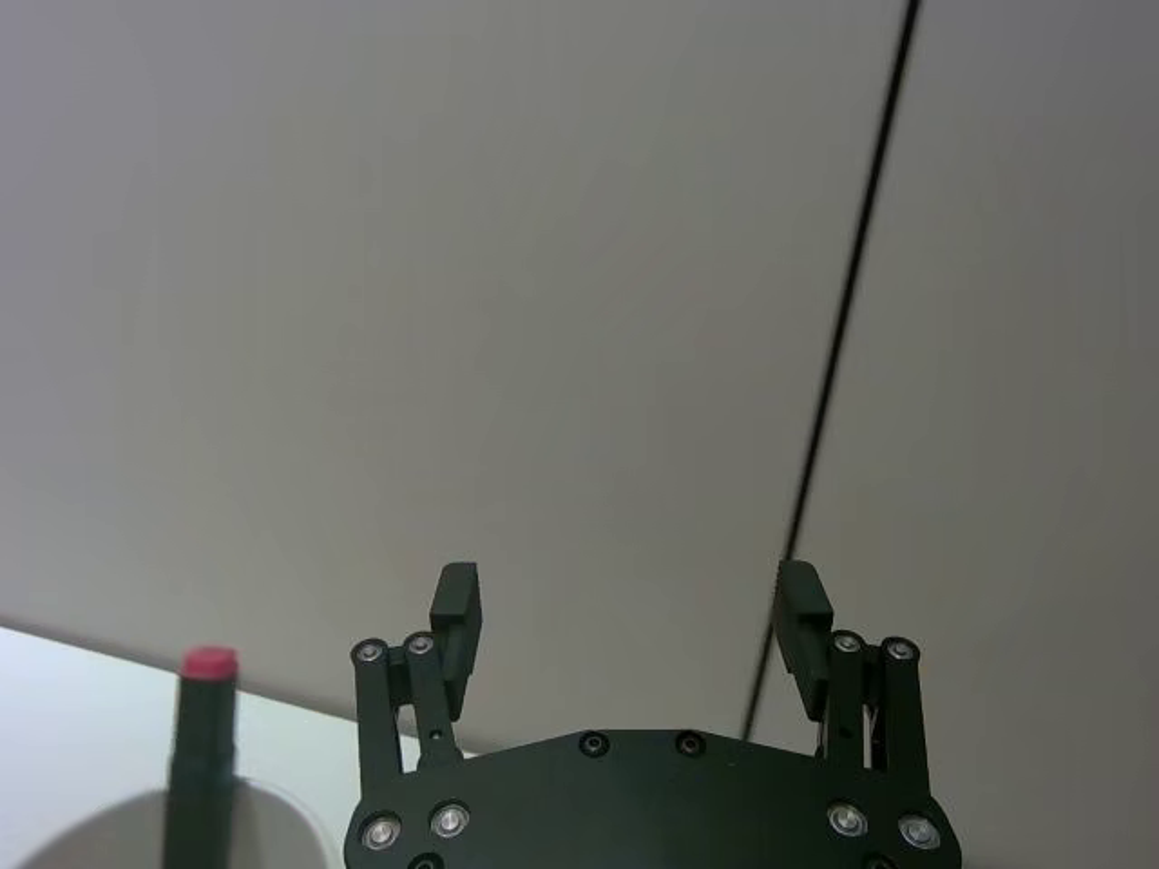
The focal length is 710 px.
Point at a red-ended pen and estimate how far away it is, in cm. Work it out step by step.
Pixel: (200, 804)
Edges: (173, 756), (233, 760)
Size in the image = √((233 - 173)² + (760 - 756)²) = 60 px
True size ≈ 1.6 cm
Distance = focal length × true size / size in the image = 710 × 1.6 / 60 = 18.9 cm
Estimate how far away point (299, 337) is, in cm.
29.8
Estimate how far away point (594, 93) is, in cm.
23.6
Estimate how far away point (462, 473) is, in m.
0.305
